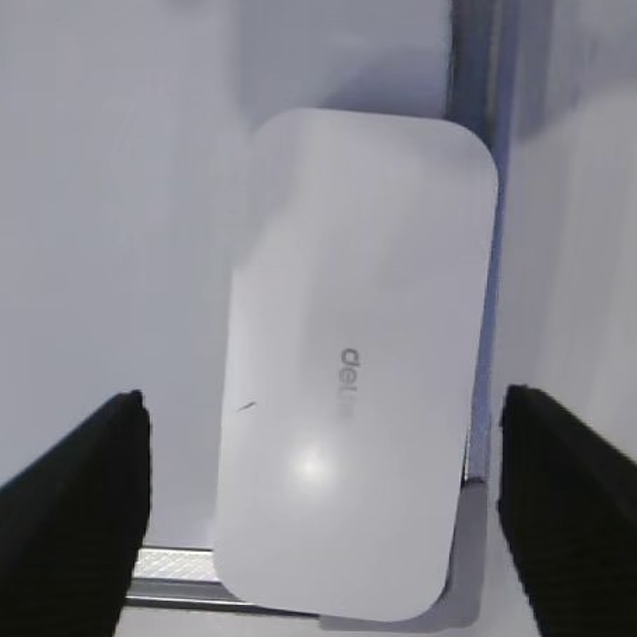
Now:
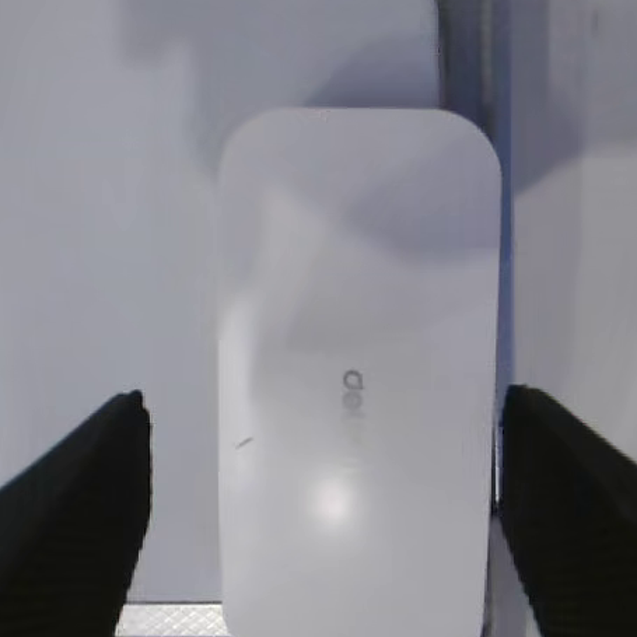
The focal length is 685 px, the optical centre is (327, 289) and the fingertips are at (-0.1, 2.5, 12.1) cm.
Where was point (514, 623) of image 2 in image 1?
[472, 578]
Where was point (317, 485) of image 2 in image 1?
[307, 450]
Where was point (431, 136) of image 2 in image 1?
[438, 145]
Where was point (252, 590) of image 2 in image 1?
[241, 542]
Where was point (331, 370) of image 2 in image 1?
[330, 347]
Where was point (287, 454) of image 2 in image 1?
[283, 420]
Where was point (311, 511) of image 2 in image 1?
[300, 475]
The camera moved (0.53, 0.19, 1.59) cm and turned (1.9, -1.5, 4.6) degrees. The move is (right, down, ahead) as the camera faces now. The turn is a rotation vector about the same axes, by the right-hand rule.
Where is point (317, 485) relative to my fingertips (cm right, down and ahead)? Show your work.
In image 1: (307, 450)
Lens distortion: small
With the camera's turn undone = (307, 450) rotated by (-1.9, 1.5, -4.6) degrees = (339, 474)
Shift in x = 339 − 317 = 22 px
Pixels from centre = 339 − 327 = 12 px
Depth = (focal length × move right − pixels from centre × move ahead) ÷ shift = (685 × 0.53 − 12 × 1.59) ÷ 22 = (363.05 − 19.08) ÷ 22 = 343.97 ÷ 22 = 15.6 cm
Right of the camera = (x − centre x) × depth ÷ focal length = (317 − 327) × 15.6 ÷ 685 = -0.2 cm
Down from the camera = (y − centre y) × depth ÷ focal length = (485 − 289) × 15.6 ÷ 685 = 4.5 cm
Offset = (right, down, depth) − fingertips = (-0.2, 4.5, 15.6) − (-0.1, 2.5, 12.1) = (-0.1, 2.0, 3.5) cm
Would the fingertips close on that exact spot? no
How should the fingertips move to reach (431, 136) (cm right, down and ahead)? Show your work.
In image 1: (438, 145)
Lens distortion: small
With the camera's turn undone = (438, 145) rotated by (-1.9, 1.5, -4.6) degrees = (445, 159)
Shift in y = 159 − 136 = 23 px
Pixels from centre = 159 − 289 = -130 px
Depth = (focal length × move down − pixels from centre × move ahead) ÷ shift = (685 × 0.19 − (-130) × 1.59) ÷ 23 = (130.15 − (-206.7)) ÷ 23 = 336.85 ÷ 23 = 14.6 cm
Right of the camera = (x − centre x) × depth ÷ focal length = (431 − 327) × 14.6 ÷ 685 = 2.2 cm
Down from the camera = (y − centre y) × depth ÷ focal length = (136 − 289) × 14.6 ÷ 685 = -3.3 cm
Offset = (right, down, depth) − fingertips = (2.2, -3.3, 14.6) − (-0.1, 2.5, 12.1) = (2.3, -5.8, 2.5) cm
Would the fingertips close on that exact spot? no
